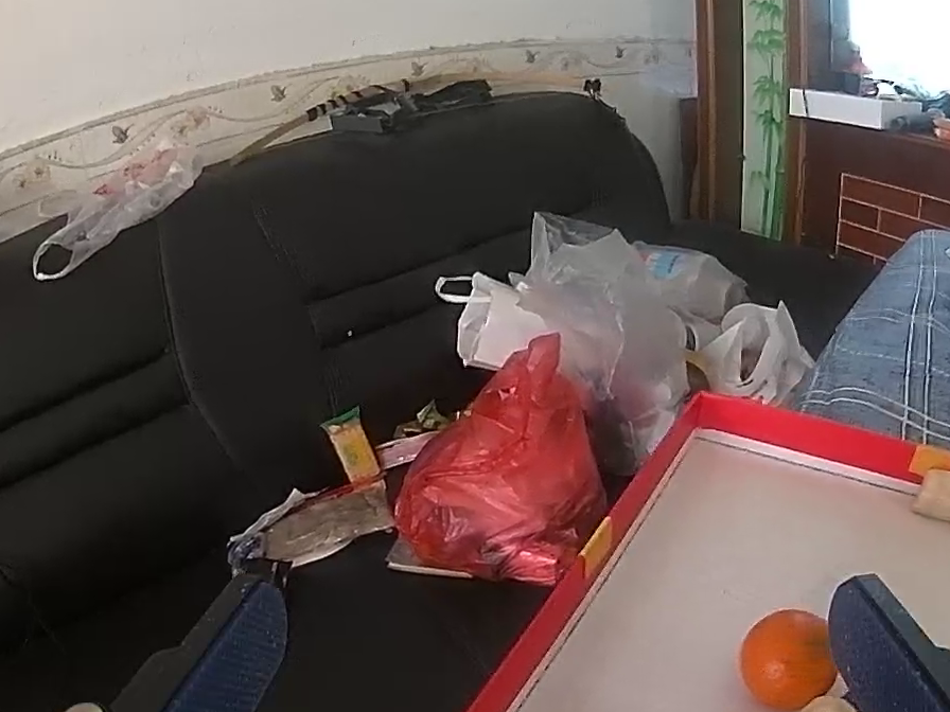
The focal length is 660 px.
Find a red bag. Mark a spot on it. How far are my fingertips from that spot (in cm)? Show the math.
Where the fingertips would meet: pixel (556, 561), depth ≈ 13.1 cm
Red bag: pixel (502, 497), depth ≈ 65.2 cm
Ahead = object depth - fingertip depth = 65.2 - 13.1 = 52.1 cm
Right of the fingertips ≈ -5.6 cm
Down from the fingertips ≈ 7.2 cm
Distance = sqrt(ahead^2 + right^2 + down^2) = sqrt(52.1^2 + (-5.6)^2 + 7.2^2) = 52.9 cm
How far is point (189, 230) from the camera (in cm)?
78.2
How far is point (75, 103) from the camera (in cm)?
76.5
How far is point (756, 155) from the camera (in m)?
1.522
